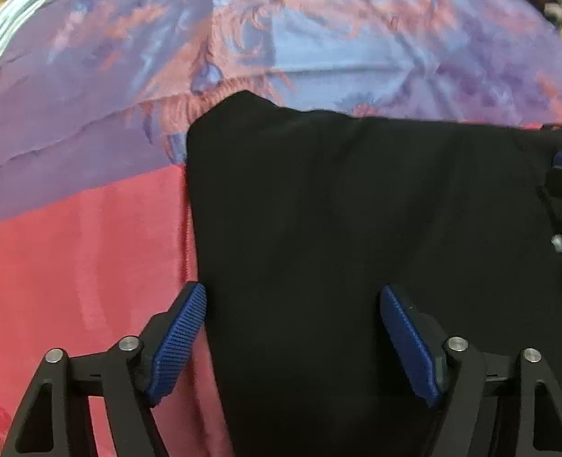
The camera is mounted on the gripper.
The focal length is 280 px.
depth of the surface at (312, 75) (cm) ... 19.9
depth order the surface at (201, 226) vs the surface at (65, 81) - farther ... surface at (65, 81)
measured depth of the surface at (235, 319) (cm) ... 11.8
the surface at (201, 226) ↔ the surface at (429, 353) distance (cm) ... 11.4
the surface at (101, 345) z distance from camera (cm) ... 12.8
